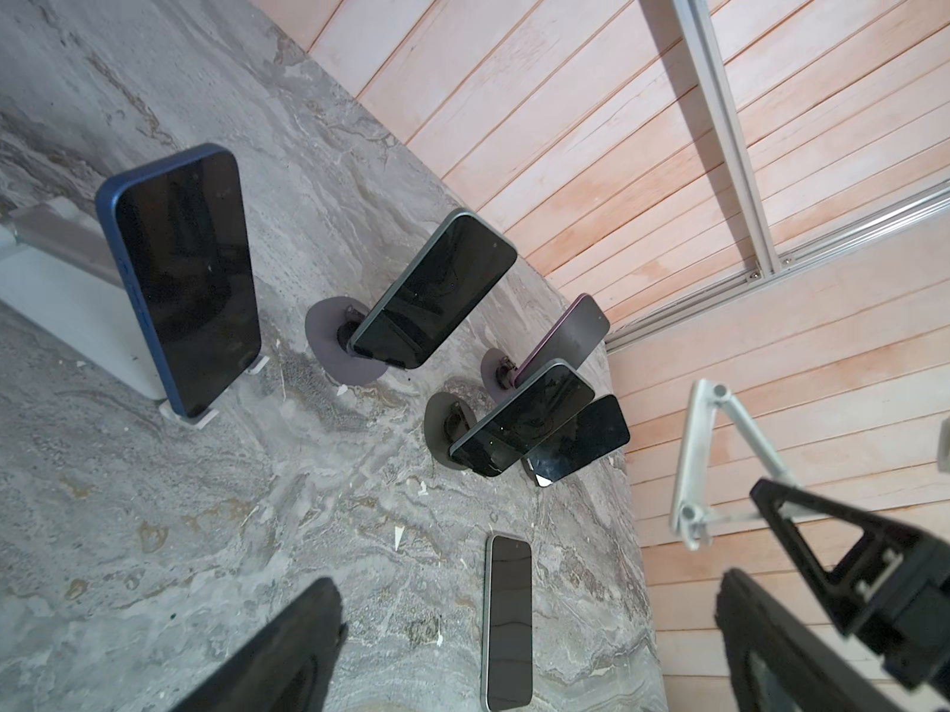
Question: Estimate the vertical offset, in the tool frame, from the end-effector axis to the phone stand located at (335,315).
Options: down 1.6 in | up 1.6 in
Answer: down 1.6 in

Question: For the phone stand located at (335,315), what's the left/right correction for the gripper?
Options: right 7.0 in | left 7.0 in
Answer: left 7.0 in

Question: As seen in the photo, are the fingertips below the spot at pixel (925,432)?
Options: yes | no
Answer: yes

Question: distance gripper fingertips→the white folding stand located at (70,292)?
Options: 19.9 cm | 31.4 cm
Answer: 31.4 cm

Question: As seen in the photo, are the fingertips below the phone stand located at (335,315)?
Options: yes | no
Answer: yes

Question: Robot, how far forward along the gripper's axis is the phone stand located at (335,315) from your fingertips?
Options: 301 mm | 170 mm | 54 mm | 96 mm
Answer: 301 mm

